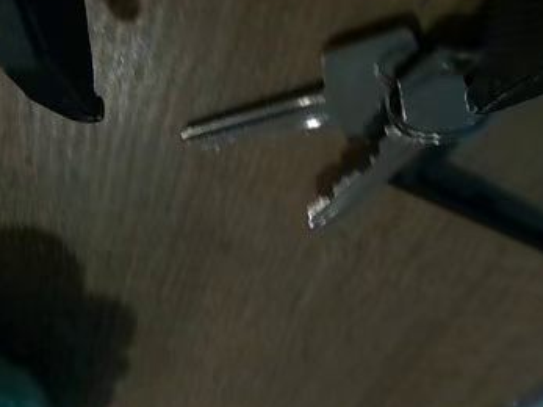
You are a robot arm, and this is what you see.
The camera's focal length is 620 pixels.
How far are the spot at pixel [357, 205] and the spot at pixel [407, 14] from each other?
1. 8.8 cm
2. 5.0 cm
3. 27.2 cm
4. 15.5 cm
2.
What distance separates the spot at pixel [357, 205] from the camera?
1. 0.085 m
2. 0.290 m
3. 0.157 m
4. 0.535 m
3.
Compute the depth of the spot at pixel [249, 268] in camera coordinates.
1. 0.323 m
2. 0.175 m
2.
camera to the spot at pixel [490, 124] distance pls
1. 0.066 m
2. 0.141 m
2.
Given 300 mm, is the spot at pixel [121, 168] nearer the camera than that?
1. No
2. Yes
2.
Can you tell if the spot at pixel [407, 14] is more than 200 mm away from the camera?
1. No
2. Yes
1.
